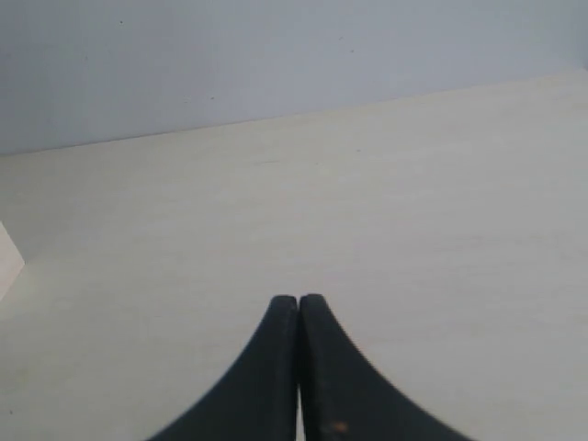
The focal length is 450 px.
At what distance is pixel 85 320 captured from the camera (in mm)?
384

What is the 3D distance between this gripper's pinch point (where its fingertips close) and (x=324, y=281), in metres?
0.267

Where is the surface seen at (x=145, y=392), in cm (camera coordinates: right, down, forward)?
(-10.2, 13.2, 31.8)

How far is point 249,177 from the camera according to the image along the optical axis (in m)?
0.546

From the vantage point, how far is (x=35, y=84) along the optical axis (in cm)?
65.1

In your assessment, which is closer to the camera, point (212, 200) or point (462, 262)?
point (462, 262)

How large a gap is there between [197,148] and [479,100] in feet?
1.311

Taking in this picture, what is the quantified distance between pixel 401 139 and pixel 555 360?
1.104 ft

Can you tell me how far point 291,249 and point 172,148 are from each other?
0.302 metres

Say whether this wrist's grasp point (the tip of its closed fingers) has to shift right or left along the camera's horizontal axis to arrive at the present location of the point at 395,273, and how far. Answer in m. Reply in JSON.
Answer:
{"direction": "right", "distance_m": 0.085}

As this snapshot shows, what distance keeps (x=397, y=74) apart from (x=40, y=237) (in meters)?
0.510

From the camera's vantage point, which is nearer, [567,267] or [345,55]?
[567,267]

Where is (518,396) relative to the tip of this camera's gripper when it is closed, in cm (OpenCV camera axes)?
(13.7, 8.5, 16.1)

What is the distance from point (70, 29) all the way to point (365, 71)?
1.332ft

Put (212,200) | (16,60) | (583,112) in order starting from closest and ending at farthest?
1. (212,200)
2. (583,112)
3. (16,60)

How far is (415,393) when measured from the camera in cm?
29.1

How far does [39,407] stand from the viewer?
32.0cm

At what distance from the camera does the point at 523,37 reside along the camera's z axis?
64.2cm

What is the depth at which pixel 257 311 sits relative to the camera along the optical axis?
36.6 centimetres

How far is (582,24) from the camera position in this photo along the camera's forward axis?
0.636 m

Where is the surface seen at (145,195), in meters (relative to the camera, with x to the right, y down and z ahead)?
(-0.176, -0.009, 0.543)

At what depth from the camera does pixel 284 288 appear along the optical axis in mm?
384

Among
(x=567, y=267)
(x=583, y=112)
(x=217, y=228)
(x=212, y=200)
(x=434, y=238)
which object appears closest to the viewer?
(x=567, y=267)

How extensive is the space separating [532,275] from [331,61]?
40.8 centimetres

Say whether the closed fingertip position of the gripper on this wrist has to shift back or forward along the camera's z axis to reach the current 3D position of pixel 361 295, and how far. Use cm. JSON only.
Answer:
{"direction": "forward", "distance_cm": 24.5}

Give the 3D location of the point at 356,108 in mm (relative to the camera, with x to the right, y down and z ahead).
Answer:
(96, -140, 675)

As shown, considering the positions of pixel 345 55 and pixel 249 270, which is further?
pixel 345 55
